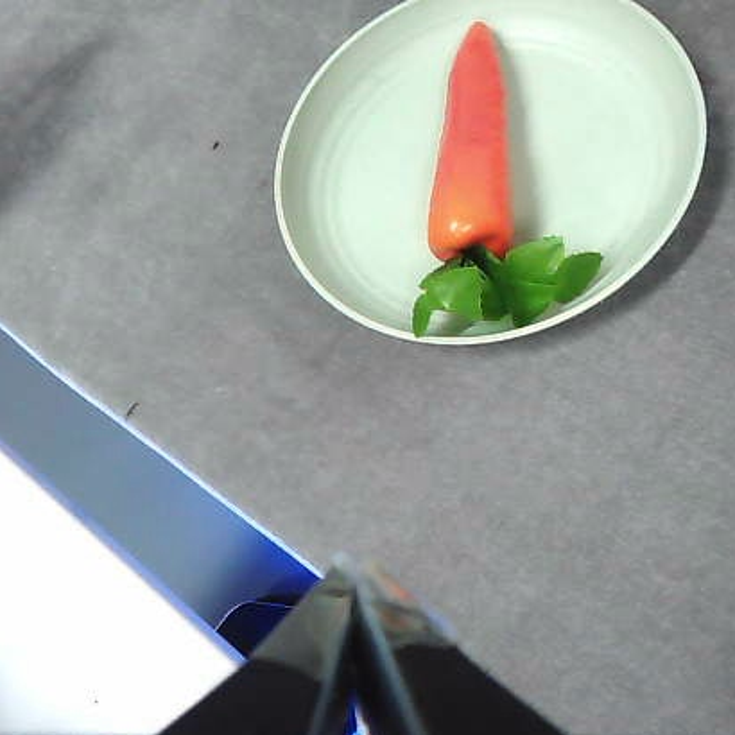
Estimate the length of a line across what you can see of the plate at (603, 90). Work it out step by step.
True size ~ 19.7 cm
Opposite edges: (276, 172), (700, 172)
Size in the image = 700 - 276 = 424 px
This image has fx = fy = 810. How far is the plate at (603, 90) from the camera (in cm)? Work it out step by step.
Depth = focal length * true size / size in the image = 810 * 19.7 / 424 = 37.6 cm
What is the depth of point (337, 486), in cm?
37.2
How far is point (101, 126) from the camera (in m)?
0.483
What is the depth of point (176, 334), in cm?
42.2
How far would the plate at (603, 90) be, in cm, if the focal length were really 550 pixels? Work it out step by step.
Depth = focal length * true size / size in the image = 550 * 19.7 / 424 = 25.6 cm
